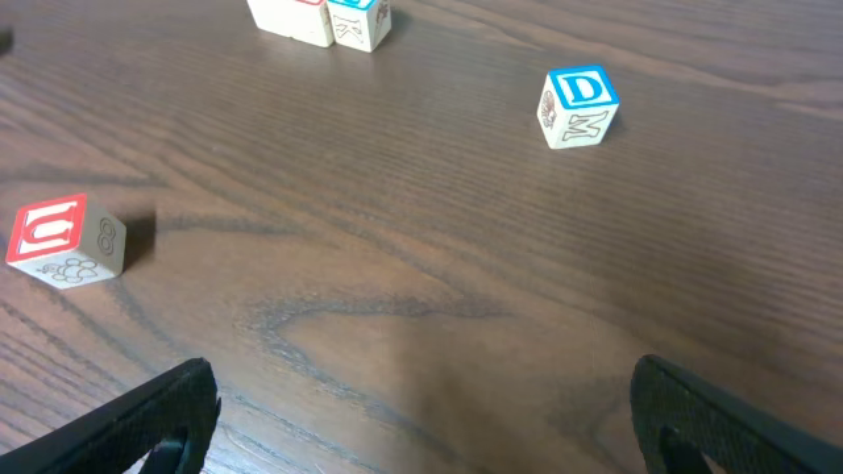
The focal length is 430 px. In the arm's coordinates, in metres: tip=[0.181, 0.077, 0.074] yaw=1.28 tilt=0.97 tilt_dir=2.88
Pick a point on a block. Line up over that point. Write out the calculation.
Block: pixel (69, 236)
Spot straight below the gripper: (427, 434)
Gap right in the picture ≈ -0.157 m
Gap up in the picture ≈ 0.075 m
Picture right, in the arm's axes = (cos(yaw), sin(yaw)) = (cos(1.28), sin(1.28)) = (0.287, 0.958)
Picture up, in the arm's axes = (-sin(yaw), cos(yaw)) = (-0.958, 0.287)
Move = gap right · picture right + gap up · picture up = -0.157 · (0.287, 0.958) + 0.075 · (-0.958, 0.287) = (-0.117, -0.129) m
Goal = tip + move = (0.181, 0.077) + (-0.117, -0.129) = (0.064, -0.052) m
Length of the move = √((-0.117)² + (-0.129)²) = 0.174 m
Already lined up (within 0.02 m)? 0.174 ≥ 0.02, so no
